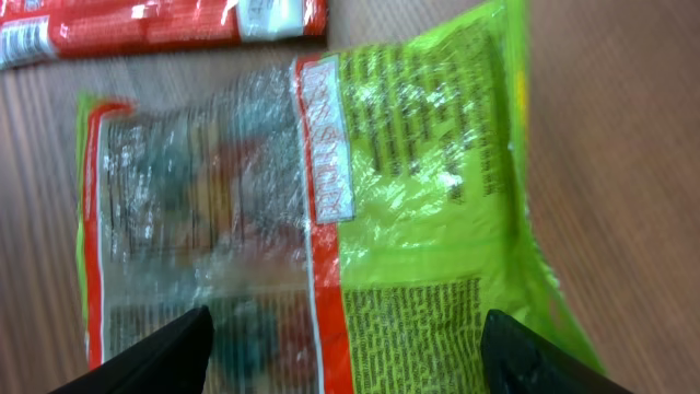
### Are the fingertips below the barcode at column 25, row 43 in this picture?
Yes.

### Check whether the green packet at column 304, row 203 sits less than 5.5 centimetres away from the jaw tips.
Yes.

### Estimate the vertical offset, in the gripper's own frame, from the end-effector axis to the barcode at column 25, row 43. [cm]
Up 6.8 centimetres.

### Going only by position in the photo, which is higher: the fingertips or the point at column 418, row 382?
The fingertips.

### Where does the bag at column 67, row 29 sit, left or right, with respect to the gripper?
Left.

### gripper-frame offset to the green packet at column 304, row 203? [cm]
Left 1.3 centimetres / up 2.5 centimetres / forward 2.4 centimetres.

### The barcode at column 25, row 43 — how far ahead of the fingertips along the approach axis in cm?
~8.7 centimetres.

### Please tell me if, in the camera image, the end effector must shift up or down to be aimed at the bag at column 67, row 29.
Up.

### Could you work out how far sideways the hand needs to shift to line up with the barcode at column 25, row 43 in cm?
Left 13.5 centimetres.

